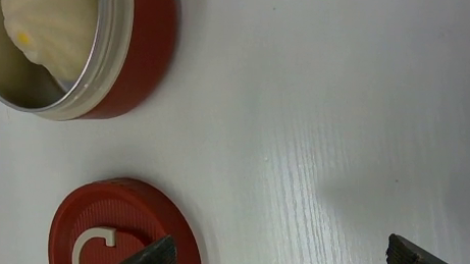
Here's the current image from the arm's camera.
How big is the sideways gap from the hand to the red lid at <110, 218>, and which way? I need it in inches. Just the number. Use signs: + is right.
-4.3
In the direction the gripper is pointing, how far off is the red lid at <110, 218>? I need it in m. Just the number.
0.072
